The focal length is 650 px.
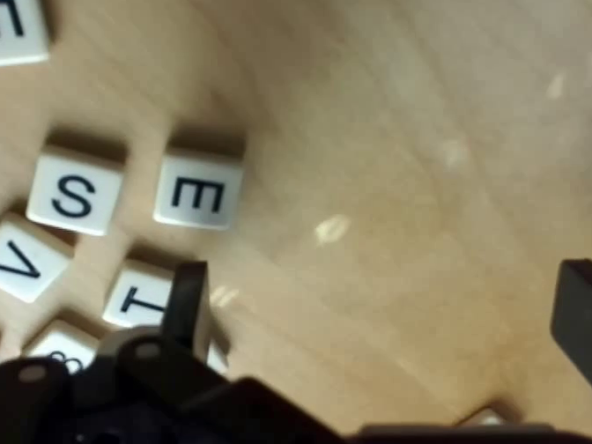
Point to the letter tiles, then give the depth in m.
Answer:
(75, 192), 0.142 m

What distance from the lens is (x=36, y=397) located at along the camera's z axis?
0.327 ft

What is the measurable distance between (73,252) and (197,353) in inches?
1.86

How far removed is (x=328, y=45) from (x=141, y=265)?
0.070 m

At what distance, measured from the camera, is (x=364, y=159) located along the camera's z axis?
153 millimetres

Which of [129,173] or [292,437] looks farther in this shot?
[129,173]

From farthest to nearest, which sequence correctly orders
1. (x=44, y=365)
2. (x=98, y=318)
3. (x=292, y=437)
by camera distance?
(x=98, y=318) → (x=44, y=365) → (x=292, y=437)

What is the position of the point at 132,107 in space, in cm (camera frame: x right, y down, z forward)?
(-3.5, -2.5, 13.7)

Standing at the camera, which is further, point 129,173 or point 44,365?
point 129,173

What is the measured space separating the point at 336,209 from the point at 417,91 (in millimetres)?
35

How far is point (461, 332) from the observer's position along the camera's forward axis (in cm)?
19.1

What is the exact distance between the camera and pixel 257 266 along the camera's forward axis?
166 millimetres

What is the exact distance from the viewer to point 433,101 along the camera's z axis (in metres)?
0.147

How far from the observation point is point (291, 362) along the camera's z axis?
188 millimetres

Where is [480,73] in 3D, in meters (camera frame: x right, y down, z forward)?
(0.041, -0.033, 0.145)

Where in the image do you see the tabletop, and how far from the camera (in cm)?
(366, 104), 14.5 cm

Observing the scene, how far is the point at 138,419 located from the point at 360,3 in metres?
0.091

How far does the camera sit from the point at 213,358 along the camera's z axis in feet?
0.579

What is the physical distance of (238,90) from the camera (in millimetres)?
138
